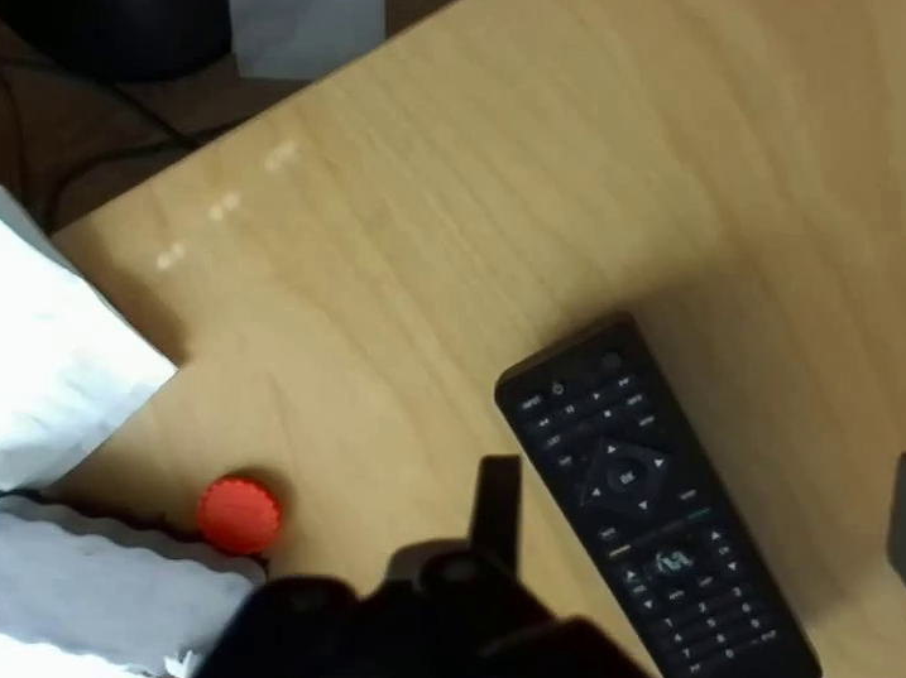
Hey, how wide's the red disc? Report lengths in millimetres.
33
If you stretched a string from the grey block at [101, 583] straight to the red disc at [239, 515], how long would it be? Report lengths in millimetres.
56
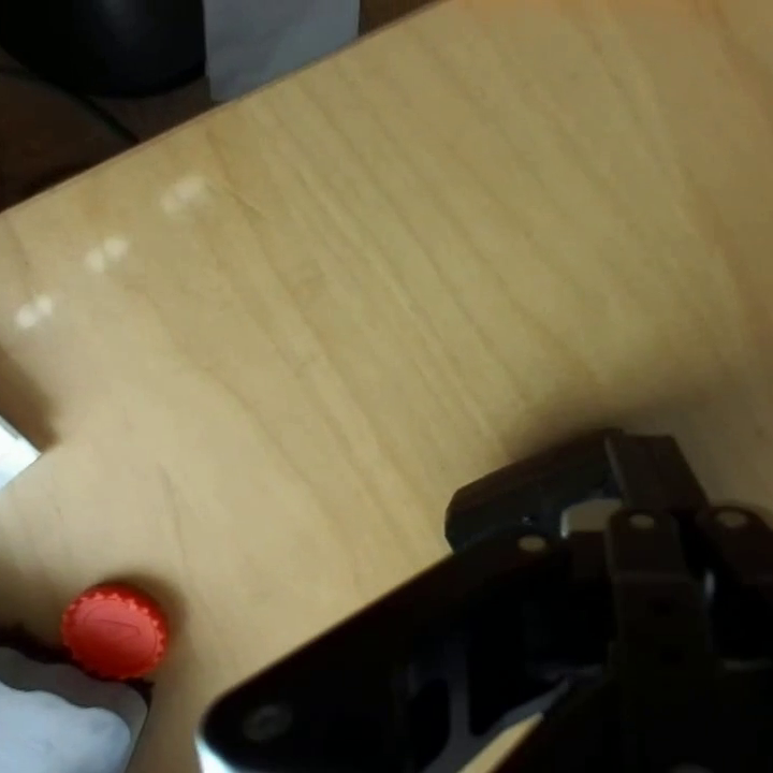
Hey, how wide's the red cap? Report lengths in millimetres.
34
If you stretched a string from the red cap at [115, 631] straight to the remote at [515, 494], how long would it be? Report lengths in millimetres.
138
